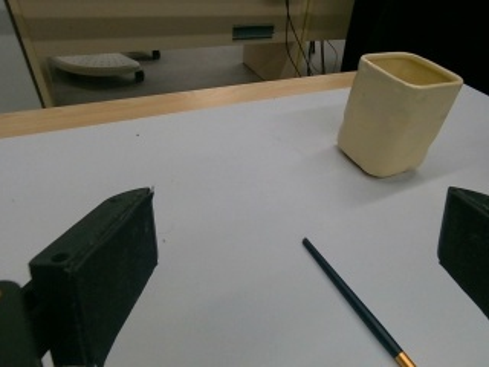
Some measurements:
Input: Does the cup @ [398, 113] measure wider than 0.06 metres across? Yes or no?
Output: Yes
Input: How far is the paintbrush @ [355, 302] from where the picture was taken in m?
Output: About 0.238 metres
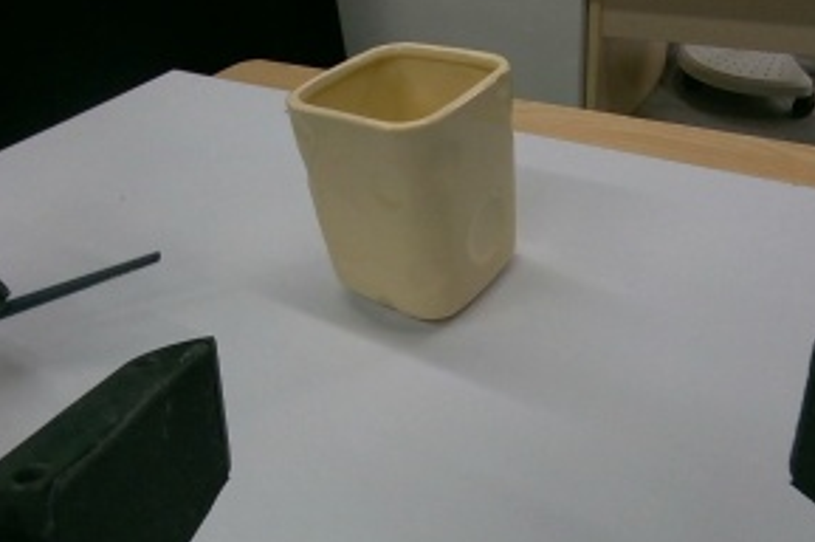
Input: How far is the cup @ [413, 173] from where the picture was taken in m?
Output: About 0.247 metres
